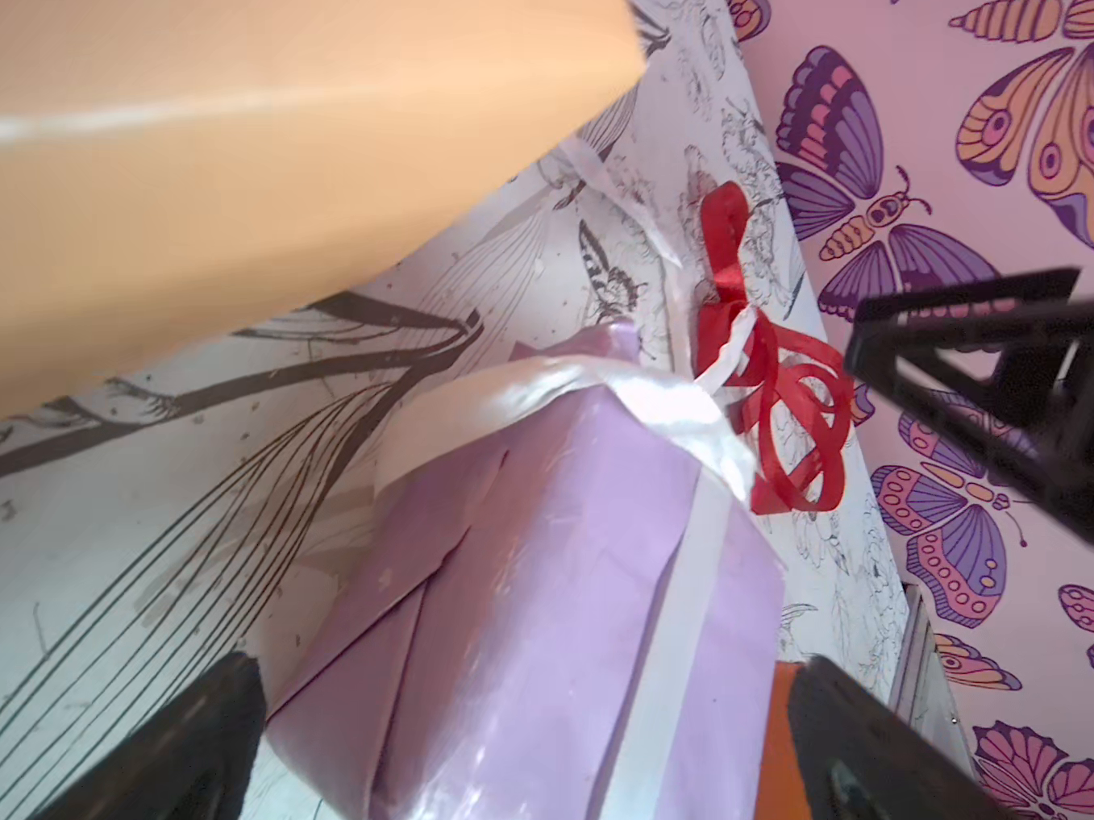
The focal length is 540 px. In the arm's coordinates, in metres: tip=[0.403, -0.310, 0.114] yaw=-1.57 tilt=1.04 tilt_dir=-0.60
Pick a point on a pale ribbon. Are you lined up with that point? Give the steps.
Pale ribbon: pixel (535, 385)
Going straight down, the gripper lands at: (407, 661)
Offset right in the picture ≈ 0.026 m
Offset up in the picture ≈ 0.064 m
Picture right, in the arm's axes = (cos(yaw), sin(yaw)) = (cos(-1.57), sin(-1.57)) = (0.001, -1.000)
Picture up, in the arm's axes = (-sin(yaw), cos(yaw)) = (1.000, 0.001)
Move = offset right · picture right + offset up · picture up = 0.026 · (0.001, -1.000) + 0.064 · (1.000, 0.001) = (0.064, -0.026) m
Goal = tip + move = (0.403, -0.310) + (0.064, -0.026) = (0.467, -0.336) m
Distance to move = √(0.064² + (-0.026)²) = 0.069 m
Lined up (within 0.02 m)? 0.069 ≥ 0.02, so no
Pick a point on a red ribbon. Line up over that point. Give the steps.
Red ribbon: pixel (725, 231)
Going straight down, the gripper lands at: (407, 661)
Offset right in the picture ≈ 0.266 m
Offset up in the picture ≈ 0.237 m
Picture right, in the arm's axes = (cos(yaw), sin(yaw)) = (cos(-1.57), sin(-1.57)) = (0.001, -1.000)
Picture up, in the arm's axes = (-sin(yaw), cos(yaw)) = (1.000, 0.001)
Move = offset right · picture right + offset up · picture up = 0.266 · (0.001, -1.000) + 0.237 · (1.000, 0.001) = (0.237, -0.266) m
Goal = tip + move = (0.403, -0.310) + (0.237, -0.266) = (0.640, -0.576) m
Distance to move = √(0.237² + (-0.266)²) = 0.356 m
Lined up to begin with (within 0.02 m)? 0.356 ≥ 0.02, so no
